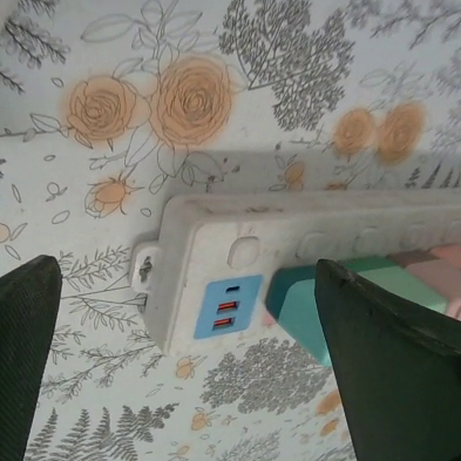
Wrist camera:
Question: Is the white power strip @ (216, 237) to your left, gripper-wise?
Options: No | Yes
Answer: No

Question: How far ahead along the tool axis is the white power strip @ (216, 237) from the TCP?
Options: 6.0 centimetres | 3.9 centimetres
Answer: 3.9 centimetres

